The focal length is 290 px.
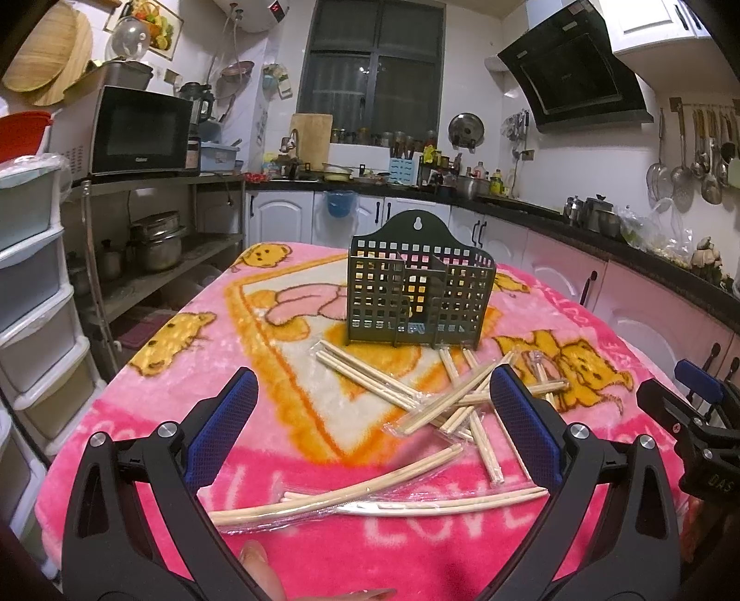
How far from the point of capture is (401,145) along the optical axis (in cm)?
200.9

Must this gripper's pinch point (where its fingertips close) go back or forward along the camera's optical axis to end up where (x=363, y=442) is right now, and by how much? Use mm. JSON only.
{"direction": "forward", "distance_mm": 79}

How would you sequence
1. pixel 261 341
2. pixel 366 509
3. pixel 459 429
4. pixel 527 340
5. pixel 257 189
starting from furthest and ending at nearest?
pixel 257 189, pixel 527 340, pixel 261 341, pixel 459 429, pixel 366 509

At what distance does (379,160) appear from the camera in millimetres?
2025

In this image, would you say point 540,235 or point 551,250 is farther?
point 540,235

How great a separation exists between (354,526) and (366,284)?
24.7 cm

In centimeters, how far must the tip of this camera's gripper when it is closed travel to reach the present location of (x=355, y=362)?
17.7

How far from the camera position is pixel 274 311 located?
16.03 inches

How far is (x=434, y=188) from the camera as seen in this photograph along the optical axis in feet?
6.266

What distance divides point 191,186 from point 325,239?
0.955 m

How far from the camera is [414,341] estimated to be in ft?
1.163

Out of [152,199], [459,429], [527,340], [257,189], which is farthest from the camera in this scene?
[257,189]

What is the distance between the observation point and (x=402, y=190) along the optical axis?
1607 mm

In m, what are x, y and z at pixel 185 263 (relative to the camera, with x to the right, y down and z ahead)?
(-0.769, -0.129, 1.008)

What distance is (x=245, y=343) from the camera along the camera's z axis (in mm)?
322

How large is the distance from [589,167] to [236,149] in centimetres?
194.1

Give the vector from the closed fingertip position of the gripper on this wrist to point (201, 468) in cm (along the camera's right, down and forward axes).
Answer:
(-4.8, 1.5, -7.1)

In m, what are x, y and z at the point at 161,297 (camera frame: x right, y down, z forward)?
(-0.995, 0.012, 1.100)

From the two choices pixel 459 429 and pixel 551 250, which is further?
pixel 551 250

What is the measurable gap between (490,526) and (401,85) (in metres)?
2.604

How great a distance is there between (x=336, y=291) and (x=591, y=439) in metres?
0.468

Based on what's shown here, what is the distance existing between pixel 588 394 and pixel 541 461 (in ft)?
1.025

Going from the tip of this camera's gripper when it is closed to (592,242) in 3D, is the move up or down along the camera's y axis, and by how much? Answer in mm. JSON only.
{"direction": "up", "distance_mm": 166}

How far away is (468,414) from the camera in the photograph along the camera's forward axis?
0.228 m

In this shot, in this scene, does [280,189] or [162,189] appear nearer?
[162,189]

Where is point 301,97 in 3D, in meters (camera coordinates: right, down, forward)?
(-0.555, -1.593, 1.861)

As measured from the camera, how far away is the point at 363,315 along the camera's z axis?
33.9cm
